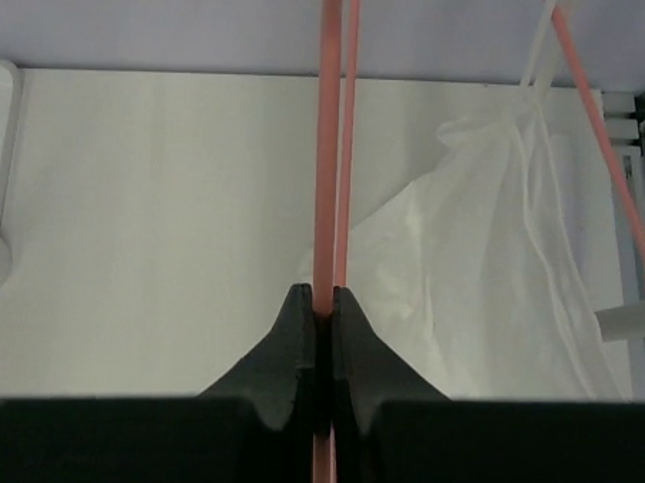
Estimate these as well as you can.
the spot at pixel [356, 26] z distance from camera: 45.1 centimetres.
camera depth of the spot at pixel [388, 207]: 50.1 centimetres.
depth to the spot at pixel [461, 292]: 42.0 centimetres.
farthest of the spot at pixel [518, 303] and the spot at pixel [76, 129]: The spot at pixel [76, 129].
measured depth of the spot at pixel [82, 302]: 49.4 centimetres.
distance camera to the spot at pixel [19, 126]: 52.5 centimetres.
